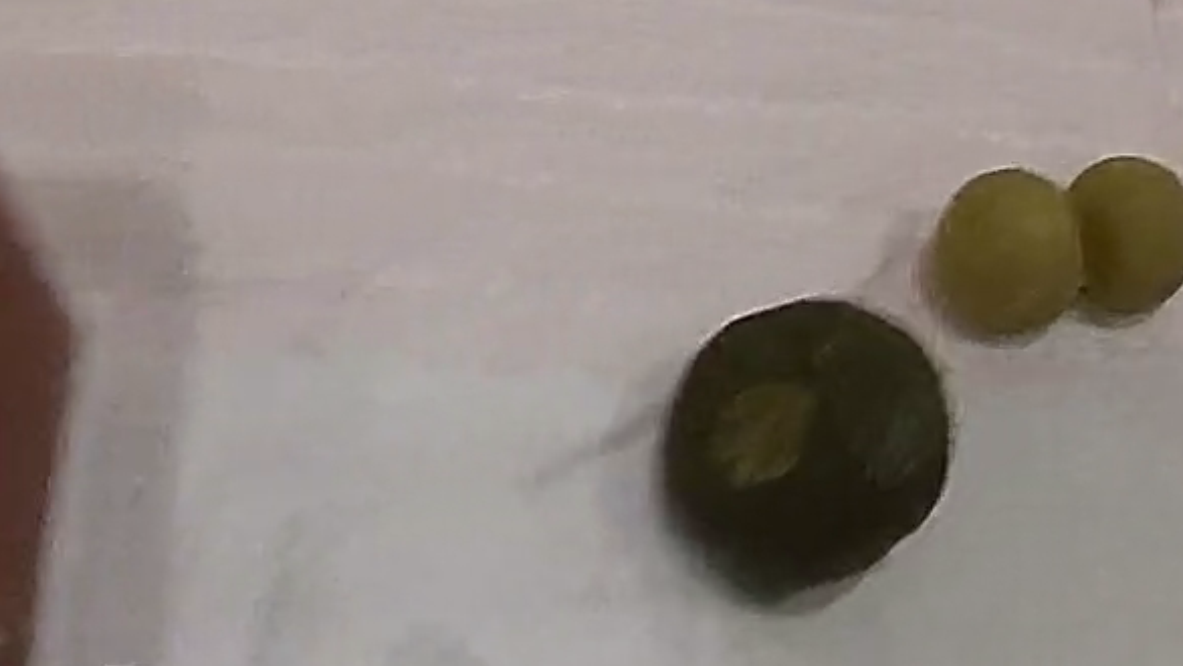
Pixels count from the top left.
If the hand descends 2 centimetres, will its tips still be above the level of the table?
Yes.
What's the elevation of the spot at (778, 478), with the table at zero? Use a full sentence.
Measured up from the table, the spot at (778, 478) is at 2.3 centimetres.
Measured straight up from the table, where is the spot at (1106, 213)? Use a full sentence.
The spot at (1106, 213) is 1.7 centimetres above the table.
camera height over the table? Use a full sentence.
The lens's height over the table is 17.3 centimetres.
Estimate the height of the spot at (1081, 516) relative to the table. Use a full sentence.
Measured up from the table, the spot at (1081, 516) is at 0.0 centimetres.
